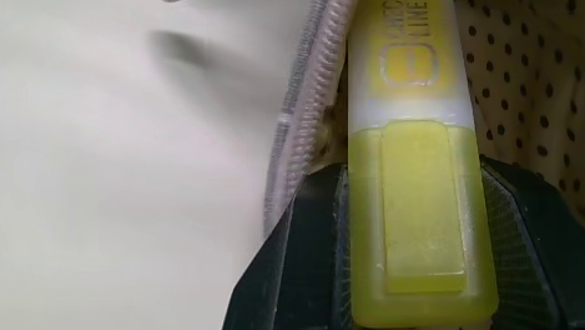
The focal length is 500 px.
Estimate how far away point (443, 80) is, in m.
0.10
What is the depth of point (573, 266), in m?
0.07
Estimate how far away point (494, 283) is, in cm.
8.0
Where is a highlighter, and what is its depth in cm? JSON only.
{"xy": [419, 234], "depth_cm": 8.2}
